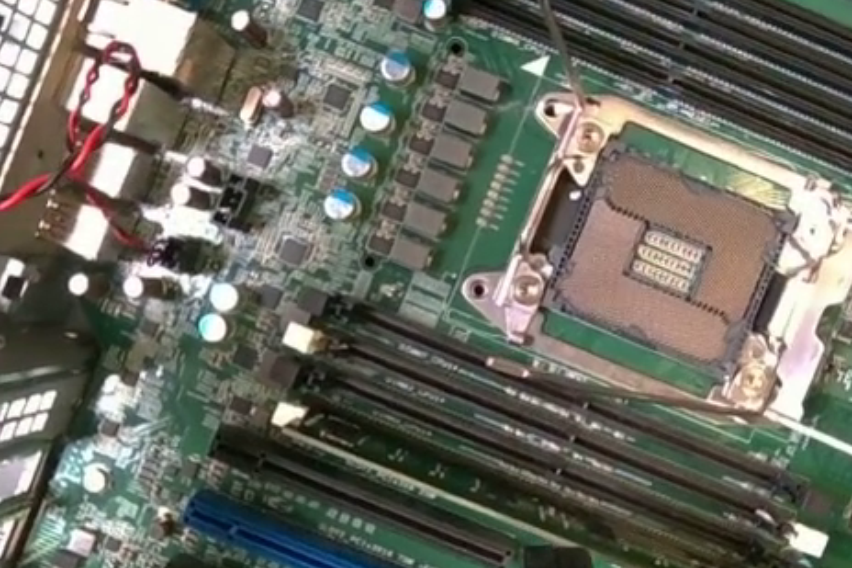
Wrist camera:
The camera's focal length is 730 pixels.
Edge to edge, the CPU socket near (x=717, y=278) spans 86 millimetres.
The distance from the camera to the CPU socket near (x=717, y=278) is 209 millimetres.
